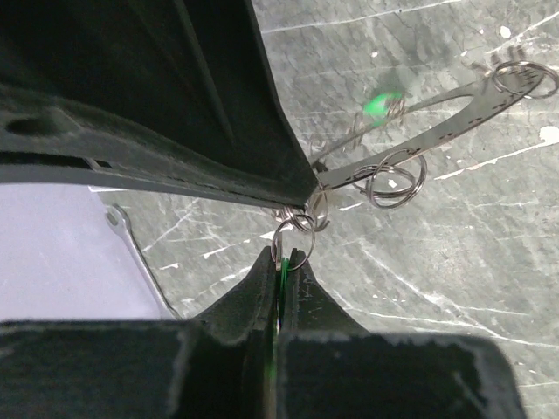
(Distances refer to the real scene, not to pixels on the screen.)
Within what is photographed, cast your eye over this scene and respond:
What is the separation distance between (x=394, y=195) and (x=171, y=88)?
285 mm

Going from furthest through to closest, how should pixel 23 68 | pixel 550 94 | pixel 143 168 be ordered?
pixel 550 94
pixel 143 168
pixel 23 68

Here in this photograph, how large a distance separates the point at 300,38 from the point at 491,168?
196 mm

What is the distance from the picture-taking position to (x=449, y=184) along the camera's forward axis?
0.31 metres

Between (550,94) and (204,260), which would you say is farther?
(204,260)

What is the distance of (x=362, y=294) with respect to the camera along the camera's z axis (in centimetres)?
40.0

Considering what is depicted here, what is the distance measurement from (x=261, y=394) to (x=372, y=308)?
0.37m

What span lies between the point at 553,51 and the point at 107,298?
606 millimetres

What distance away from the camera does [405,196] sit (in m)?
0.33

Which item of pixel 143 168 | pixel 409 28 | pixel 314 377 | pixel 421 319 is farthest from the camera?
pixel 421 319

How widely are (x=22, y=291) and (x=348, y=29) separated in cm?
50.7

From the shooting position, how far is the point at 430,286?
1.160ft

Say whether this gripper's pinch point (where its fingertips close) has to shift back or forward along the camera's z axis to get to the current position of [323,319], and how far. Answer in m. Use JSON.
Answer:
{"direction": "back", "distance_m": 0.070}

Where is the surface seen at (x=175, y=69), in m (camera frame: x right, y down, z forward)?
(-0.023, -0.032, 0.088)

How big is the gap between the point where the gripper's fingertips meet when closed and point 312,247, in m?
0.27

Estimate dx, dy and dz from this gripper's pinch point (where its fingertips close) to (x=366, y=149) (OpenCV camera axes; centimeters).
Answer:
(7.6, -7.2, 18.8)

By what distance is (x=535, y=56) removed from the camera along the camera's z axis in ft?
0.81

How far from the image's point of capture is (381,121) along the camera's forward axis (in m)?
0.32

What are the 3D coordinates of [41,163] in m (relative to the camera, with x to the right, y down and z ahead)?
(-0.047, -0.009, 0.077)

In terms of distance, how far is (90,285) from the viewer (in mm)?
567

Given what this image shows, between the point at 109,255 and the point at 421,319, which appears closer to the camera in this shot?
the point at 421,319

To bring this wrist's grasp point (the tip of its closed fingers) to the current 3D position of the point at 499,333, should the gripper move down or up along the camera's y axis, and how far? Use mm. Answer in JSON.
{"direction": "down", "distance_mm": 97}

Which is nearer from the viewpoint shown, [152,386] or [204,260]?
[152,386]

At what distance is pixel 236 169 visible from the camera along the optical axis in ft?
0.32

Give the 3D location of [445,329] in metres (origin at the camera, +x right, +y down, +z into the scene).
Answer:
(0.165, 0.119, 0.362)

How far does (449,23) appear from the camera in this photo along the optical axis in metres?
0.27

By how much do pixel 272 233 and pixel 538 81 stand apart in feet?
0.95
